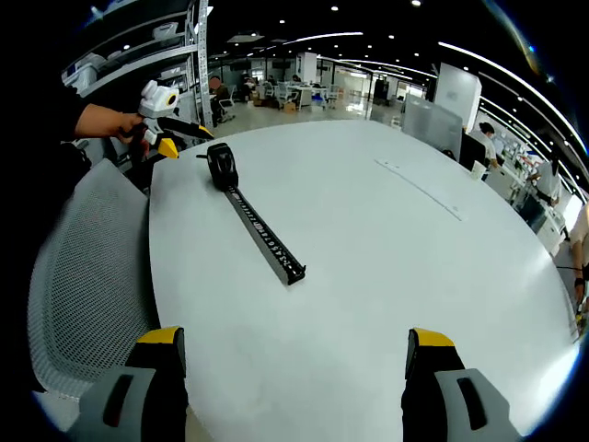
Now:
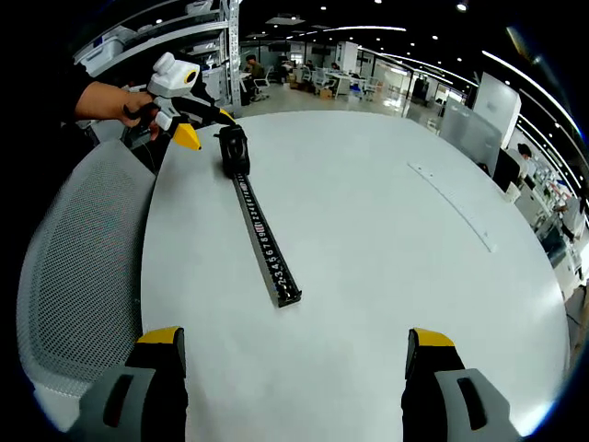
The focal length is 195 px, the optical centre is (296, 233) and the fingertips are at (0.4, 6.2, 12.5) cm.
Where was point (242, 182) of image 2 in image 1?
[234, 193]
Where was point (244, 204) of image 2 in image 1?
[240, 210]
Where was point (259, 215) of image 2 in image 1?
[255, 216]
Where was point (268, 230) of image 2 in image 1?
[266, 227]
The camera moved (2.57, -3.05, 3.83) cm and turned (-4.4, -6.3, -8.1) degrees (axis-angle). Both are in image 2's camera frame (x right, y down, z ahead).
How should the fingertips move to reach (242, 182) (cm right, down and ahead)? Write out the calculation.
Match in image 1: (234, 193)
Lens distortion: small
Without the rotation = (234, 193) rotated by (4.4, 6.3, 8.1) degrees = (263, 172)
Parallax in x = 263 - 242 = 21 px
Pixels from centre = 263 - 296 = -33 px
Depth = (focal length * move right - pixels from centre * move ahead) / parallax = (195 * 2.57 - (-33) * 3.83) / 21 = (501.15 - (-126.39)) / 21 = 627.54 / 21 = 29.9 cm
Right of the camera ~ -8.8 cm
Down from the camera ~ -8.2 cm
From the fingertips = (right, down, depth) - fingertips = (-8.8, -8.2, 29.9) - (0.4, 6.2, 12.5) = (-9.2, -14.4, 17.4) cm
Between the fingers? no
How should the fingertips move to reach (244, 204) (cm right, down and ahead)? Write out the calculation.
Match in image 1: (240, 210)
Lens distortion: small
Without the rotation = (240, 210) rotated by (4.4, 6.3, 8.1) degrees = (267, 189)
Parallax in x = 267 - 244 = 23 px
Pixels from centre = 267 - 296 = -29 px
Depth = (focal length * move right - pixels from centre * move ahead) / parallax = (195 * 2.57 - (-29) * 3.83) / 23 = (501.15 - (-111.07)) / 23 = 612.22 / 23 = 26.6 cm
Right of the camera ~ -7.4 cm
Down from the camera ~ -4.0 cm
From the fingertips = (right, down, depth) - fingertips = (-7.4, -4.0, 26.6) - (0.4, 6.2, 12.5) = (-7.8, -10.2, 14.1) cm
Between the fingers? no
